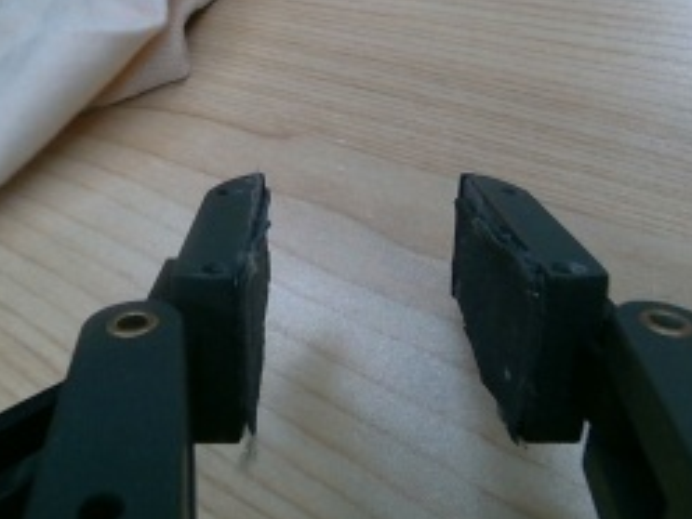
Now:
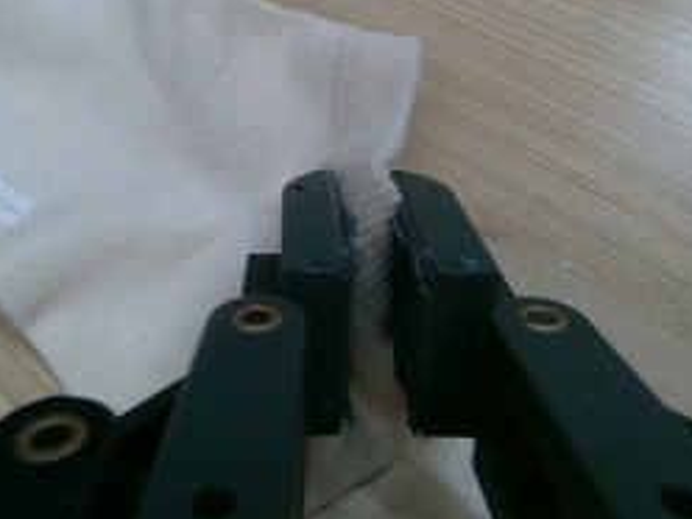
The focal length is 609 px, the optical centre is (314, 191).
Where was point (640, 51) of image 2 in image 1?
out of view
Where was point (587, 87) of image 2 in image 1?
[361, 16]
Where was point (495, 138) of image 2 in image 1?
[290, 69]
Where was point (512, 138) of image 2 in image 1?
[302, 66]
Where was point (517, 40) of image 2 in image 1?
out of view
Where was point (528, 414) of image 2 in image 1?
on the gripper
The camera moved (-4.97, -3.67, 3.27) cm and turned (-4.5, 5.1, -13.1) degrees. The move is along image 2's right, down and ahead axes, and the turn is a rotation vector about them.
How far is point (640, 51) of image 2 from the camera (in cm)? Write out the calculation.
Match in image 1: out of view, so can't triangulate
Depth ≈ 13.9 cm
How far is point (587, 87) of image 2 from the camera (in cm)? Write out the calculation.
Match in image 1: (361, 16)
Lens distortion: small
Corrected for the turn = (361, 16) rotated by (4.5, -5.1, 13.1) degrees = (352, -26)
Parallax in x = 352 - 587 = -235 px
Pixels from centre = 352 - 314 = 38 px
Depth = (focal length * move right - pixels from centre * move ahead) / parallax = (609 * (-4.97) - 38 * 3.27) / (-235) = (-3026.73 - 124.26) / (-235) = -3150.99 / (-235) = 13.4 cm
